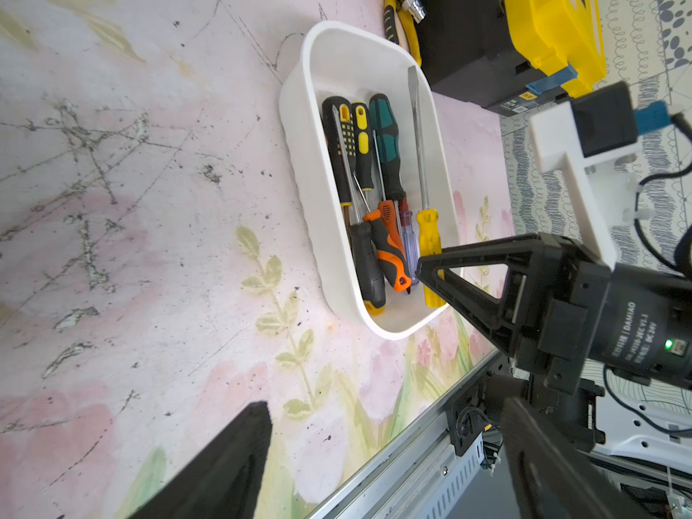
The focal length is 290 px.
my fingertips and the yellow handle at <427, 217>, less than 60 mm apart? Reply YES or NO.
NO
